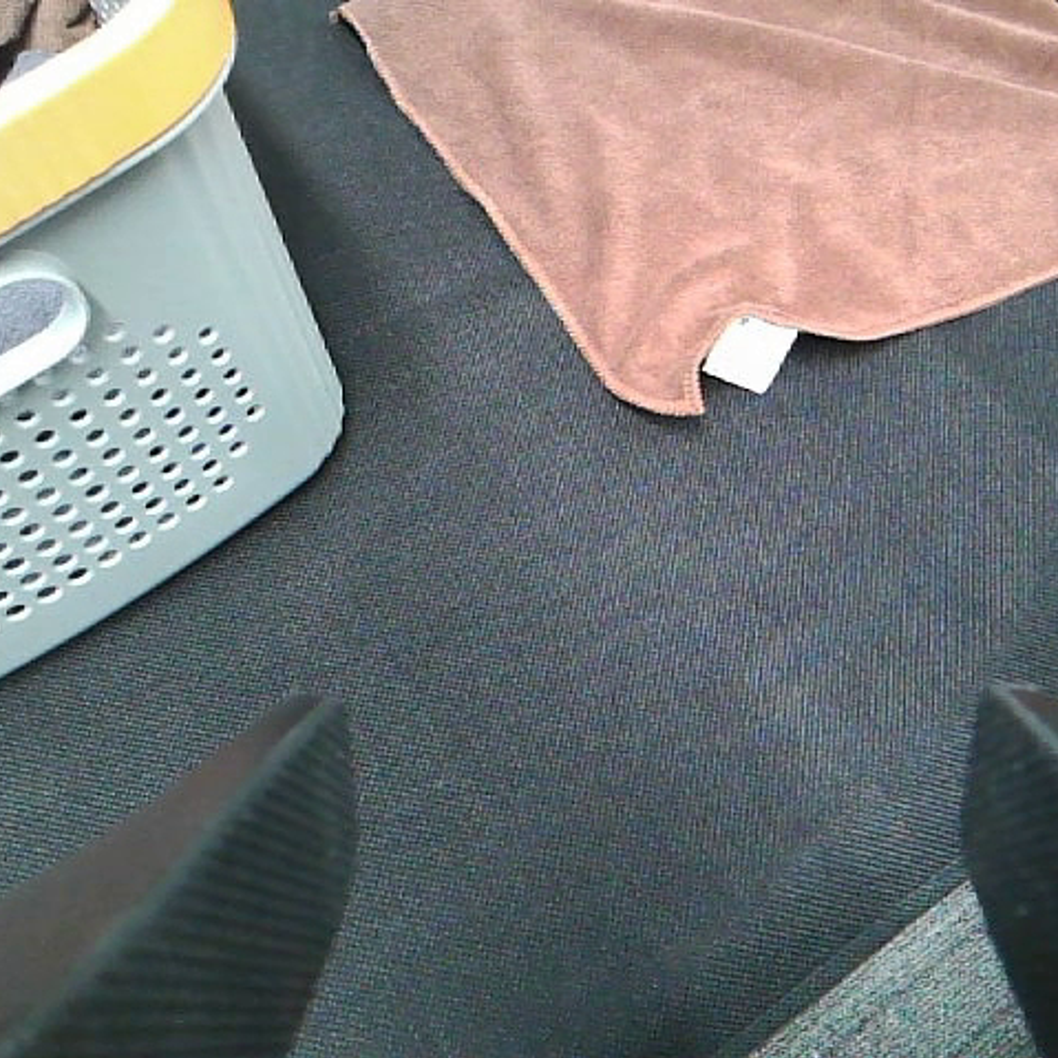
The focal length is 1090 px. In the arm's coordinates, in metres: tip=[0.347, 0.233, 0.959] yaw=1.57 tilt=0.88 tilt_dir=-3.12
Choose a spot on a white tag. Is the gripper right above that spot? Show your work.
White tag: pixel (752, 347)
Spot straight below the gripper: (664, 976)
Offset right in the picture ≈ 0.036 m
Offset up in the picture ≈ 0.224 m
Picture right, in the arm's axes = (cos(yaw), sin(yaw)) = (cos(1.57), sin(1.57)) = (0.001, 1.000)
Picture up, in the arm's axes = (-sin(yaw), cos(yaw)) = (-1.000, 0.001)
Move = offset right * picture right + offset up * picture up = 0.036 * (0.001, 1.000) + 0.224 * (-1.000, 0.001) = (-0.224, 0.036) m
Target = tip + move = (0.347, 0.233) + (-0.224, 0.036) = (0.123, 0.269) m
Length of the move = sqrt((-0.224)^2 + 0.036^2) = 0.227 m
Lined up (within 0.02 m)? 0.227 >= 0.02, so no
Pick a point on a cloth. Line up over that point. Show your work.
Cloth: pixel (864, 166)
Spot straight below the gripper: (664, 976)
Offset right in the picture ≈ 0.090 m
Offset up in the picture ≈ 0.326 m
Picture right, in the arm's axes = (cos(yaw), sin(yaw)) = (cos(1.57), sin(1.57)) = (0.001, 1.000)
Picture up, in the arm's axes = (-sin(yaw), cos(yaw)) = (-1.000, 0.001)
Move = offset right * picture right + offset up * picture up = 0.090 * (0.001, 1.000) + 0.326 * (-1.000, 0.001) = (-0.326, 0.090) m
Target = tip + move = (0.347, 0.233) + (-0.326, 0.090) = (0.021, 0.323) m
Length of the move = sqrt((-0.326)^2 + 0.090^2) = 0.338 m
Already lined up (within 0.02 m)? 0.338 >= 0.02, so no
